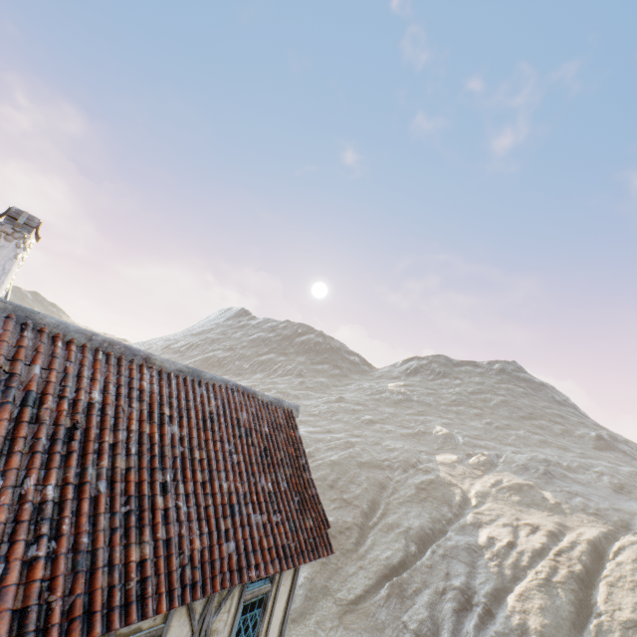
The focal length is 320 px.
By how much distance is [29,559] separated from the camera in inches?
128

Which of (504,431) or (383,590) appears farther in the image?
(504,431)

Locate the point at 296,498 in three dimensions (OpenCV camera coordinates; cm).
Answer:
(-54, 429, 761)

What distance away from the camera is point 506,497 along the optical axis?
3759cm

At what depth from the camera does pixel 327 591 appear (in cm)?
2328

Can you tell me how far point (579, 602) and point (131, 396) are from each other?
3400 cm

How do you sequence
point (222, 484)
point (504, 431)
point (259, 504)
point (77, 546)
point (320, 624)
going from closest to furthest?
point (77, 546)
point (222, 484)
point (259, 504)
point (320, 624)
point (504, 431)

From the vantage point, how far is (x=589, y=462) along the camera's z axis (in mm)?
53250

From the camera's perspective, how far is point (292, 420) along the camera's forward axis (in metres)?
9.56

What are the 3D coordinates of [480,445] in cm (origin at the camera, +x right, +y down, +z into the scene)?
(2780, 2181, 5475)

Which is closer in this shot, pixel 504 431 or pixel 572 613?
pixel 572 613

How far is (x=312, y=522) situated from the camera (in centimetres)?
759

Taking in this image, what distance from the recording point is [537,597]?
22719mm

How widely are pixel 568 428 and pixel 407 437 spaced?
4538cm

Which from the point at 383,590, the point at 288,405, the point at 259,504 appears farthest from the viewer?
the point at 383,590

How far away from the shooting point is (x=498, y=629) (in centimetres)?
2036

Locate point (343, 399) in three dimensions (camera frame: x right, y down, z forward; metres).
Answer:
(5.87, 18.77, 73.69)

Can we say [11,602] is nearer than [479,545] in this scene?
Yes

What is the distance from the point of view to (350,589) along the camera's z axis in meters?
23.5

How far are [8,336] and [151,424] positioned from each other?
92.3 inches

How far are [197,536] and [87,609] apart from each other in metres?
1.69

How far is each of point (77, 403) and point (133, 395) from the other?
90 centimetres

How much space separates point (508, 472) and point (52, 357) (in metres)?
54.2
